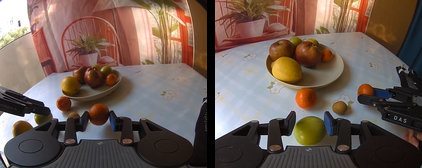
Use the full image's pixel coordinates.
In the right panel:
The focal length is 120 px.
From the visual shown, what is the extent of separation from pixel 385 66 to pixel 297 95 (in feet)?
1.083

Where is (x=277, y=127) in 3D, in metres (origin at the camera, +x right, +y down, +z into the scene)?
(-0.032, 0.035, 0.082)

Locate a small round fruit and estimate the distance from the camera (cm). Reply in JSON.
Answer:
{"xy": [339, 107], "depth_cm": 20.3}

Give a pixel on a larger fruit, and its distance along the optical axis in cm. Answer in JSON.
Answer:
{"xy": [309, 130], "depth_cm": 13.4}

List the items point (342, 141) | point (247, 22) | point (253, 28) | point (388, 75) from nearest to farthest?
point (342, 141) < point (388, 75) < point (247, 22) < point (253, 28)

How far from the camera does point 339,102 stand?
0.208m

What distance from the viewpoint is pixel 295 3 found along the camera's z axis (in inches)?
16.71

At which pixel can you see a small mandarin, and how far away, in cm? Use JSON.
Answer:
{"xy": [326, 55], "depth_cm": 30.2}

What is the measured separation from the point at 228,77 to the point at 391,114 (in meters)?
0.364

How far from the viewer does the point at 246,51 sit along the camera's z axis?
1.074 ft

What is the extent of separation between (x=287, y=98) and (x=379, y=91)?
0.188m

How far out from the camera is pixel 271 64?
0.257m

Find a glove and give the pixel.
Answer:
[410, 79]

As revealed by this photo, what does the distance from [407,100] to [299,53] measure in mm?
259

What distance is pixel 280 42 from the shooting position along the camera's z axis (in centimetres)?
26.5

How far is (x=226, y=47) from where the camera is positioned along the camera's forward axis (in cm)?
41.6

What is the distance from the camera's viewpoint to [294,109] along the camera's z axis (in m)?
0.211

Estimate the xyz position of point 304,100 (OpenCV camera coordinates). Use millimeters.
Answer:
(-24, 28, 195)

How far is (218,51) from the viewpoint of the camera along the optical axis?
0.402m

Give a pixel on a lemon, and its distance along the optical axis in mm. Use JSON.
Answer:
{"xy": [286, 70], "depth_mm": 214}

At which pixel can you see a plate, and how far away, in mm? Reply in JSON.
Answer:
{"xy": [335, 68], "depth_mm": 293}

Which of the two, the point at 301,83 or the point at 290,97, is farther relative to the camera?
the point at 301,83

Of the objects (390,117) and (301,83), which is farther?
(301,83)
